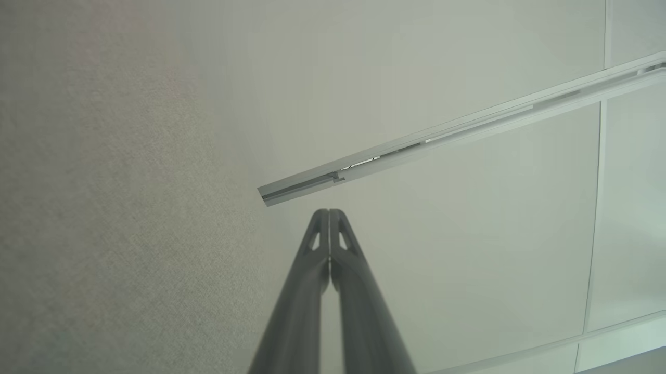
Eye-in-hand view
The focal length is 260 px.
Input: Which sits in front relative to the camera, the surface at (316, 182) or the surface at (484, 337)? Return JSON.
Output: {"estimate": "surface at (316, 182)"}
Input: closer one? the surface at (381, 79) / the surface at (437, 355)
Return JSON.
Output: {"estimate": "surface at (381, 79)"}
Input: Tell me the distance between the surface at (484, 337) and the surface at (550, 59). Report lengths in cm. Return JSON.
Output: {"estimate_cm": 98.4}
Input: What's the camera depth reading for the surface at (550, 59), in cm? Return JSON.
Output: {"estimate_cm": 60.4}
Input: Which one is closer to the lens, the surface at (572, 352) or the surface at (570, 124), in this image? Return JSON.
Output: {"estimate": "surface at (570, 124)"}
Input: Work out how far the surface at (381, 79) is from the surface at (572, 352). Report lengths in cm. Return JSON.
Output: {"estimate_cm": 141.0}
